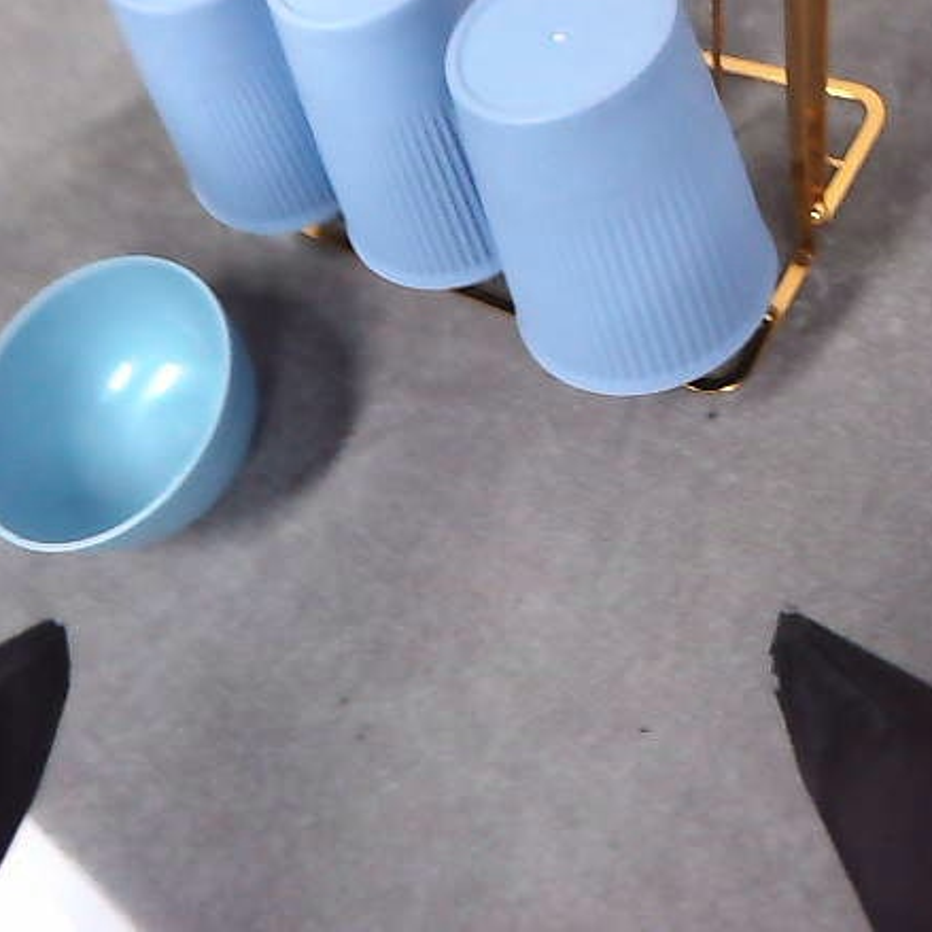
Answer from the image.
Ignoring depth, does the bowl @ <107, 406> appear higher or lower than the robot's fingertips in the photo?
higher
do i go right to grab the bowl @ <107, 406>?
no
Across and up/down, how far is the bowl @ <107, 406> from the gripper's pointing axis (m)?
left by 0.134 meters and down by 0.071 meters
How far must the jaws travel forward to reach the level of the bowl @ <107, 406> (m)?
about 0.280 meters
